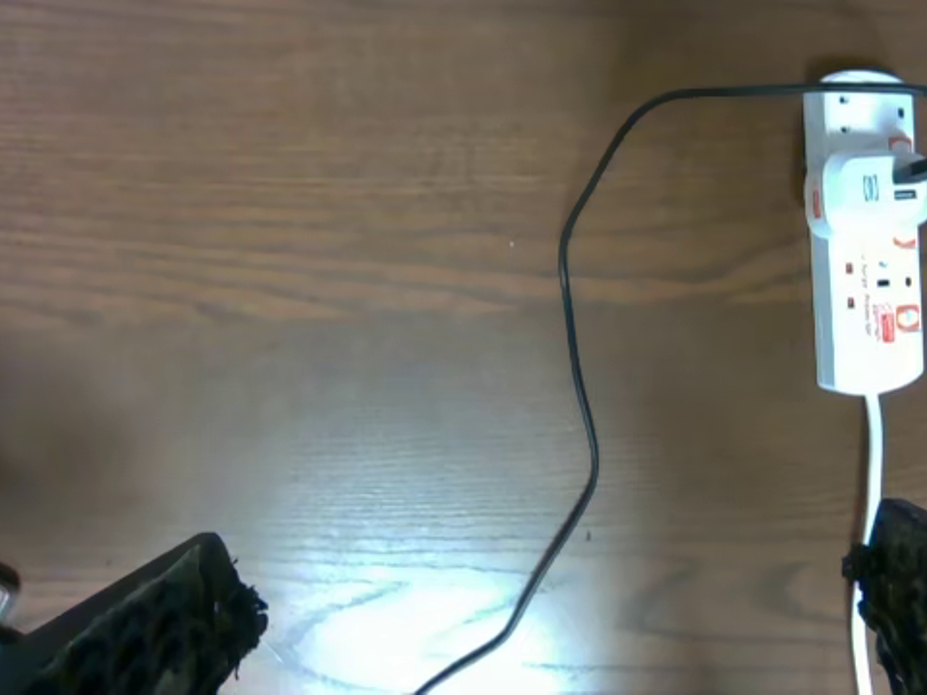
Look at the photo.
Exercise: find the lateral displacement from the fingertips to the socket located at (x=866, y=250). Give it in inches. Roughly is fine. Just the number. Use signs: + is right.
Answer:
8
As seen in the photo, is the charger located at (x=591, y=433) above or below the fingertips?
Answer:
Above.
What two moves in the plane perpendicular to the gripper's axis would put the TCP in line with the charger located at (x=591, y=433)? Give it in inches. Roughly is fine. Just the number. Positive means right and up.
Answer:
2, -6
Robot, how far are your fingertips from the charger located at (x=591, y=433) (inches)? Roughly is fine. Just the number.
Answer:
13
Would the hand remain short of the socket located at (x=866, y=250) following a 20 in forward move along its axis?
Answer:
No.
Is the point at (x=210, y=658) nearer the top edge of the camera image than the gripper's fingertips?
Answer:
No.
